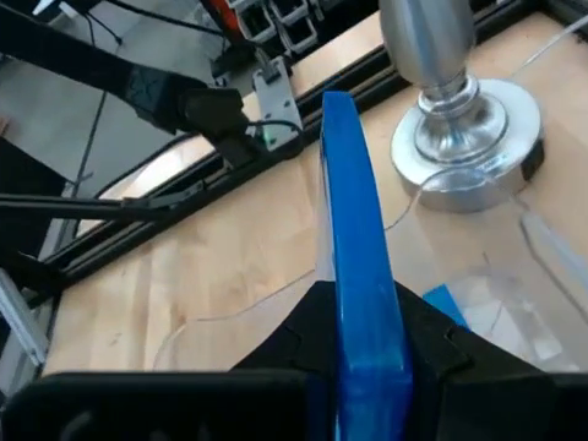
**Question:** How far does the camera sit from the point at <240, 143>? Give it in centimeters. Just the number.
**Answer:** 46.7

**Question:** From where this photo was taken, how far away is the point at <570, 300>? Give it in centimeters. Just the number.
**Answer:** 25.0

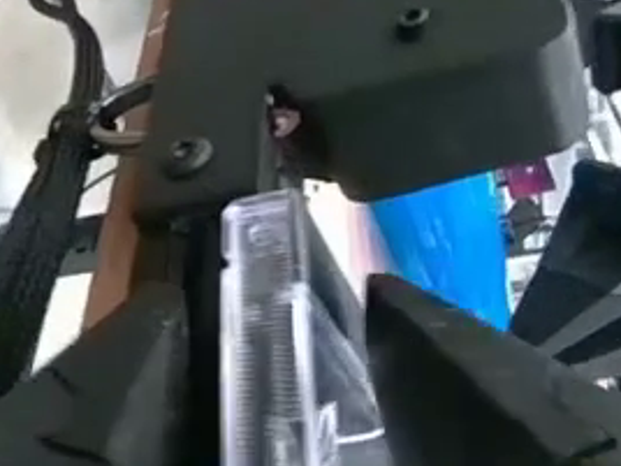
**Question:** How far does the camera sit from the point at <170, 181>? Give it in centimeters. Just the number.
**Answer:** 12.4

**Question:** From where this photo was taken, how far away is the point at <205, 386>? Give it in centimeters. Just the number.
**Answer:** 10.3

